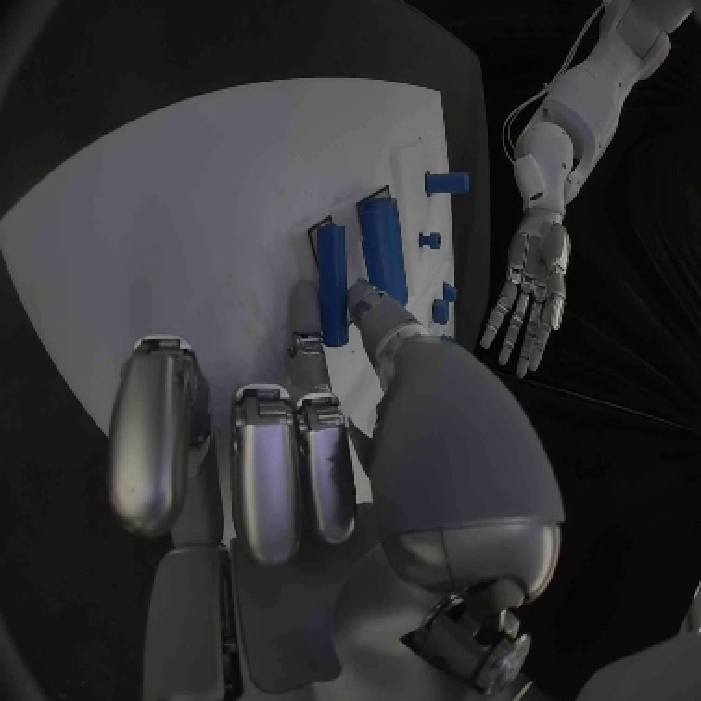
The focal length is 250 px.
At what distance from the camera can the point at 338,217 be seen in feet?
0.448

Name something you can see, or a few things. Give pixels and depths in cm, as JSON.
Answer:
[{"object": "block", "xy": [377, 238], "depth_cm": 14.5}]

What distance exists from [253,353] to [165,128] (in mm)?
94

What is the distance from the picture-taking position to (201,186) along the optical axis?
89 mm

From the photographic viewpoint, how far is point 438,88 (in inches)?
9.73

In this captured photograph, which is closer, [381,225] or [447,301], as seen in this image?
[381,225]

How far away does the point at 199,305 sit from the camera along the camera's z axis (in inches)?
3.85

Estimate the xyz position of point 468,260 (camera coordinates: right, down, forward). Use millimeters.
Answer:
(214, -133, 416)

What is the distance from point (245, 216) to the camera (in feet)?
0.353

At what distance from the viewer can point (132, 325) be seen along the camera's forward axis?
3.00 inches

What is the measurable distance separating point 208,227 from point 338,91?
116mm

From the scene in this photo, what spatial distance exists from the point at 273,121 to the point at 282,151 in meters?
0.014

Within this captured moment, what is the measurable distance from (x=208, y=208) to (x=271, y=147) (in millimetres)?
43

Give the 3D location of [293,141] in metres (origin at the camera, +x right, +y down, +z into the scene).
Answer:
(-0.032, -0.092, 0.119)

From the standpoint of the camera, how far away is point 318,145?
13.1 cm

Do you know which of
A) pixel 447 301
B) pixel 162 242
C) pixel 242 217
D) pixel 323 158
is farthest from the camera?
pixel 447 301

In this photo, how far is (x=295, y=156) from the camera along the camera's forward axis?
122mm

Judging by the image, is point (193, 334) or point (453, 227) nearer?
point (193, 334)
